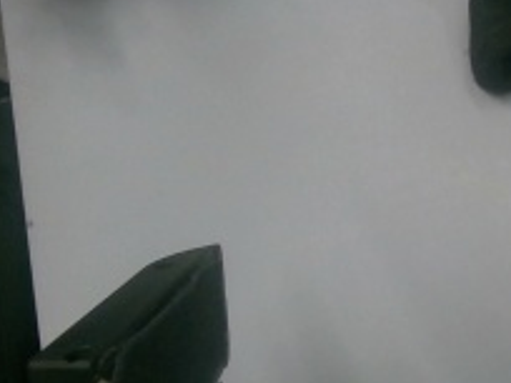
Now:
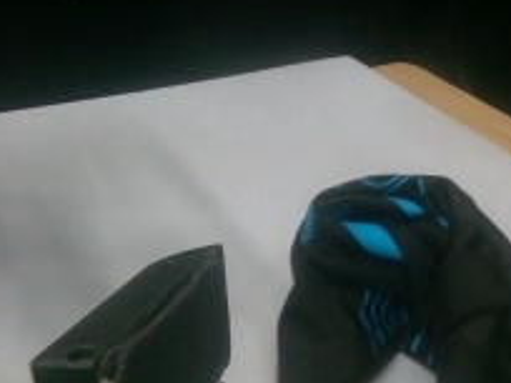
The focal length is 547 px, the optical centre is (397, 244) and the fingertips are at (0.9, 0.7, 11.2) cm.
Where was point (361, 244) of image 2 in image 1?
out of view
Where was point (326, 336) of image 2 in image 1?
out of view
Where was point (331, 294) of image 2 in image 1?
out of view
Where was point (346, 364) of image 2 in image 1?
out of view
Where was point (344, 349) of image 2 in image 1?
out of view
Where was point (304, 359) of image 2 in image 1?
[500, 22]
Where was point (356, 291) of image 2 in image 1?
out of view
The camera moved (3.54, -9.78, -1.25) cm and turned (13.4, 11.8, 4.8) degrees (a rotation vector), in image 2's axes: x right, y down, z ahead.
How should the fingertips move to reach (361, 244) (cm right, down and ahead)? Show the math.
Match in image 1: out of view, so can't triangulate
Estimated depth ≈ 26.4 cm
Right of the camera = (x − centre x) × depth ÷ focal length = (361 − 397) × 26.4 ÷ 547 = -1.7 cm
Down from the camera = (y − centre y) × depth ÷ focal length = (244 − 244) × 26.4 ÷ 547 = 0.0 cm
From the fingertips = (right, down, depth) − fingertips = (-1.7, 0.0, 26.4) − (0.9, 0.7, 11.2) = (-2.6, -0.7, 15.2) cm
Between the fingers? no
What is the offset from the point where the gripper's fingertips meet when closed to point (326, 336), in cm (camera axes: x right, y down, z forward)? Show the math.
Match in image 1: out of view, so can't triangulate
Estimated depth ≈ 27.5 cm
Right of the camera = (x − centre x) × depth ÷ focal length = (326 − 397) × 27.5 ÷ 547 = -3.6 cm
Down from the camera = (y − centre y) × depth ÷ focal length = (336 − 244) × 27.5 ÷ 547 = 4.6 cm
From the fingertips = (right, down, depth) − fingertips = (-3.6, 4.6, 27.5) − (0.9, 0.7, 11.2) = (-4.5, 3.9, 16.3) cm
Between the fingers? no
